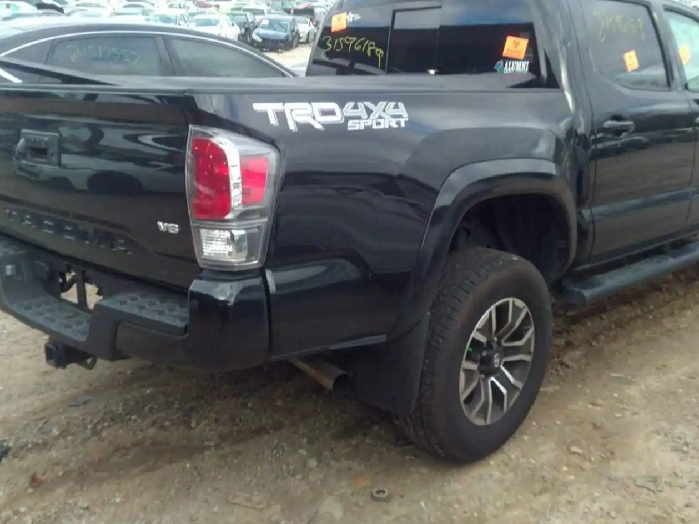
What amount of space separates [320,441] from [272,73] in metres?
3.41

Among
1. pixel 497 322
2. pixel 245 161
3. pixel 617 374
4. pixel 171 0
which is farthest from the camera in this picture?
pixel 171 0

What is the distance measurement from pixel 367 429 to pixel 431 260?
108 cm

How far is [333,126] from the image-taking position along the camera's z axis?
2.48 meters

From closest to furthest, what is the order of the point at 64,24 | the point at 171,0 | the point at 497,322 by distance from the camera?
the point at 497,322 < the point at 64,24 < the point at 171,0

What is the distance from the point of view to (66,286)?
3188 millimetres

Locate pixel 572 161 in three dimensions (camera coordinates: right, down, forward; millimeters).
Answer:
(983, -441, 3338)

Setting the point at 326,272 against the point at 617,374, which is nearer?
the point at 326,272

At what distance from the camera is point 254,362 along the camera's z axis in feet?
8.13

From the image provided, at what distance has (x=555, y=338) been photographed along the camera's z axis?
444cm

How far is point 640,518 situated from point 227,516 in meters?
1.53

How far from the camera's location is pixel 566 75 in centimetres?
337

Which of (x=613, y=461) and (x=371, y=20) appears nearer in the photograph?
(x=613, y=461)

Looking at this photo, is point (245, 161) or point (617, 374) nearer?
point (245, 161)

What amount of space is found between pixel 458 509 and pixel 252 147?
159 cm

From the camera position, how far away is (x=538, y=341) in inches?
132

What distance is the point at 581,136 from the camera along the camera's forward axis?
11.1ft

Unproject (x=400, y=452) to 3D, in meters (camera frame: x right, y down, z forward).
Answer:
(0.22, 0.81, 3.32)

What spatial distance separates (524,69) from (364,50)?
1088mm

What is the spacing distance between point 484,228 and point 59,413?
2103 mm

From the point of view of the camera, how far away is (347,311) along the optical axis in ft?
8.44

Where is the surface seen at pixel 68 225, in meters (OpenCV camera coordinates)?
(-1.04, -0.14, 2.89)

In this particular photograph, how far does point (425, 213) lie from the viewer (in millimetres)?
2689
